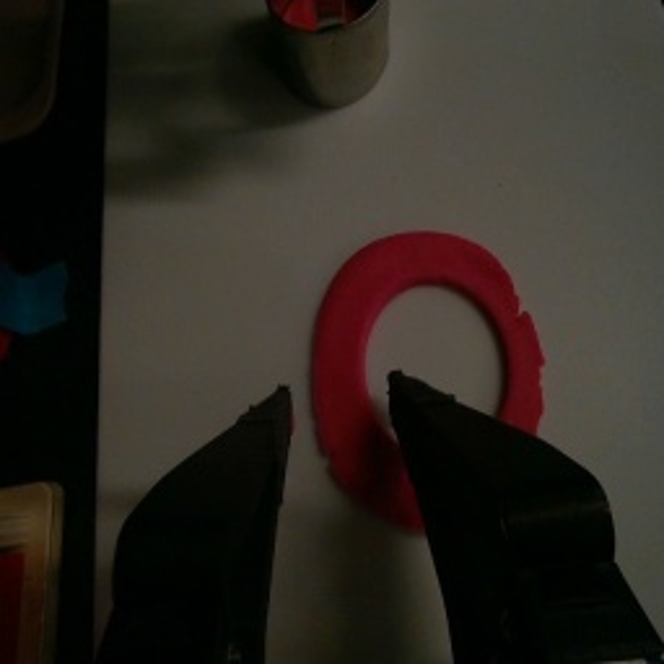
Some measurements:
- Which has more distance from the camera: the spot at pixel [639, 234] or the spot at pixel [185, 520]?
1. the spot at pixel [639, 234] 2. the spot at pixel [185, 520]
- 1. the spot at pixel [639, 234]
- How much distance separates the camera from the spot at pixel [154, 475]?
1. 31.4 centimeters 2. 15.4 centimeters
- 2. 15.4 centimeters
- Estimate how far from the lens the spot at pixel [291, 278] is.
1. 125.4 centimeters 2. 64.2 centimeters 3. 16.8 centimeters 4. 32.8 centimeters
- 3. 16.8 centimeters
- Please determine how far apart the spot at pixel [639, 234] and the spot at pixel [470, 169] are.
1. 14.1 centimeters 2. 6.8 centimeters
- 2. 6.8 centimeters
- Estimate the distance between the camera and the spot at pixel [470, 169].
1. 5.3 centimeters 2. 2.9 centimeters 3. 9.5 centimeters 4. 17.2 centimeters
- 4. 17.2 centimeters
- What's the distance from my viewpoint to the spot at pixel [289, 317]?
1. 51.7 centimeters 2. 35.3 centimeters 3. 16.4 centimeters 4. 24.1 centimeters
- 3. 16.4 centimeters
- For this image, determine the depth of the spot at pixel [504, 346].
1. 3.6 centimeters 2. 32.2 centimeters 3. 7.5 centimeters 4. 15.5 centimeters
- 4. 15.5 centimeters
